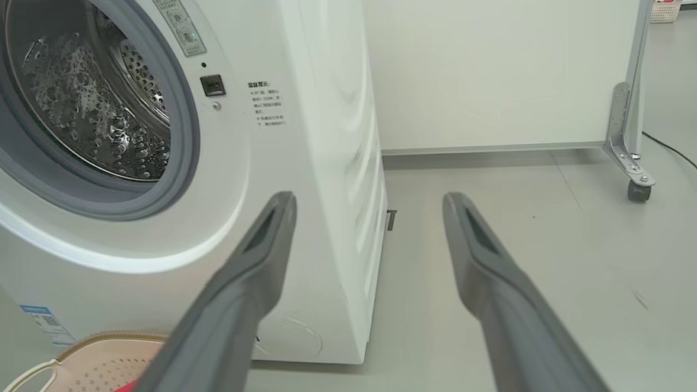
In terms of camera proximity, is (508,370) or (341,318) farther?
(341,318)

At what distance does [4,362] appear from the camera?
69.3 cm

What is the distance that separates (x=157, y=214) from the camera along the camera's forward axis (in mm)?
479

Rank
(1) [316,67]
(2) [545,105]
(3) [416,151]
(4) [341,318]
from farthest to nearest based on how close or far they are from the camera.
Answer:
(3) [416,151], (2) [545,105], (4) [341,318], (1) [316,67]

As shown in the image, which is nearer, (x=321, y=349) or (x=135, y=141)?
(x=321, y=349)

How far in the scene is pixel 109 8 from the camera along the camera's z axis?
330 mm

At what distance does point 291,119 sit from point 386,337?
427 millimetres

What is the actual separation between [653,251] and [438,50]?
1.949 feet

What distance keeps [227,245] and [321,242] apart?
4.42 inches

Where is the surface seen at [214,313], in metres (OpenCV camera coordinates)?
(-0.024, 0.021, 0.069)

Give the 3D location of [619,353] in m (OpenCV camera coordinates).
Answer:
(0.394, 0.229, 0.544)

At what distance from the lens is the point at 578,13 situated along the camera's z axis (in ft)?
2.443

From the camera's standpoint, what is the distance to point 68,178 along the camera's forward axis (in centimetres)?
50.8

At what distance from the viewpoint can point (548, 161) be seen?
3.281 feet

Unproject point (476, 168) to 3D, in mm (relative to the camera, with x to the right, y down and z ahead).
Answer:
(355, -78, 1030)

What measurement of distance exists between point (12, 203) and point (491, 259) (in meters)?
0.648

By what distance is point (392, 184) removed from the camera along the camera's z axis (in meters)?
1.025

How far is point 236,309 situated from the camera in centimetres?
7.1

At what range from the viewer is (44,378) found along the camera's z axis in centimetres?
68.1

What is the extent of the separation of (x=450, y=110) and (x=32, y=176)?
32.56 inches

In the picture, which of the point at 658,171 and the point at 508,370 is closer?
the point at 508,370

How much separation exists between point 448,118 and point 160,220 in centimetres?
71.6

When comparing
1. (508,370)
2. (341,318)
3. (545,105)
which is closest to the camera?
(508,370)
